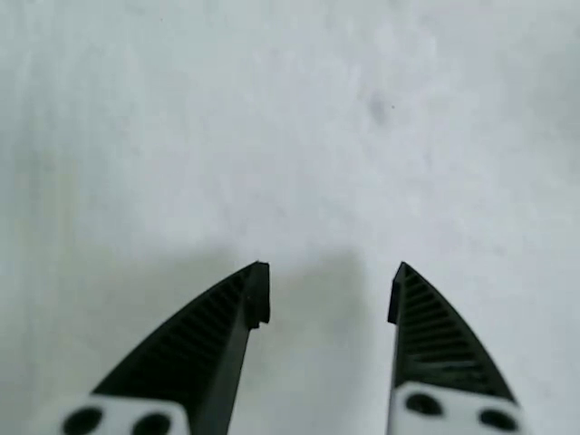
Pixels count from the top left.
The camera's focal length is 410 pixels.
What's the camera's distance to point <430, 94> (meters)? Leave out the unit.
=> 0.151
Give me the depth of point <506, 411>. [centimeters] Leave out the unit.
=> 7.2
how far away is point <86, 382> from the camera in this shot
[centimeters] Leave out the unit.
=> 15.2
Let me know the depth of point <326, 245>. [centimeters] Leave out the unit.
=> 14.8
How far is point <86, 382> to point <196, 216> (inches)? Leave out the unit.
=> 2.9
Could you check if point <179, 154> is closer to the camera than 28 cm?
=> Yep
